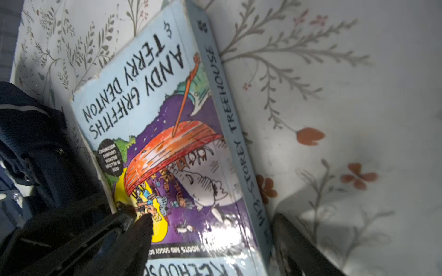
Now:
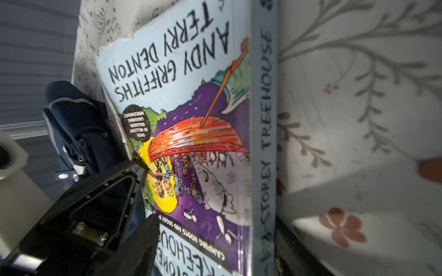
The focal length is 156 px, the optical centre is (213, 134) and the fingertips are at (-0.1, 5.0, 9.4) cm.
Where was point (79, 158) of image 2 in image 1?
[26, 177]
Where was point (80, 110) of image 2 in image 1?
[28, 120]
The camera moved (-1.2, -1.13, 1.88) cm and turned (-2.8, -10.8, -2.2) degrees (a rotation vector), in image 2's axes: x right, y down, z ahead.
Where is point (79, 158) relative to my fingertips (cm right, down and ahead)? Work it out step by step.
In image 1: (26, 177)
Lens distortion: small
Corrected for the turn = (26, 177) rotated by (2.8, 10.8, 2.2) degrees = (85, 157)
Shift in x = 85 - 79 = 6 px, too small to triangulate
Estimated depth: about 23.3 cm
Right of the camera: about -20.1 cm
Down from the camera: about 3.4 cm
Offset = (right, down, depth) - fingertips = (-20.1, 3.4, 23.3) - (-0.1, 5.0, 9.4) = (-20.0, -1.6, 13.9) cm
Is that point where the fingertips would close? no
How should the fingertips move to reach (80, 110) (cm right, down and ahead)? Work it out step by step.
In image 1: (28, 120)
Lens distortion: small
Corrected for the turn = (28, 120) rotated by (2.8, 10.8, 2.2) degrees = (86, 110)
Shift in x = 86 - 80 = 6 px, too small to triangulate
Estimated depth: about 23.7 cm
Right of the camera: about -20.3 cm
Down from the camera: about -3.4 cm
Offset = (right, down, depth) - fingertips = (-20.3, -3.4, 23.7) - (-0.1, 5.0, 9.4) = (-20.2, -8.4, 14.3) cm
Is that point where the fingertips would close? no
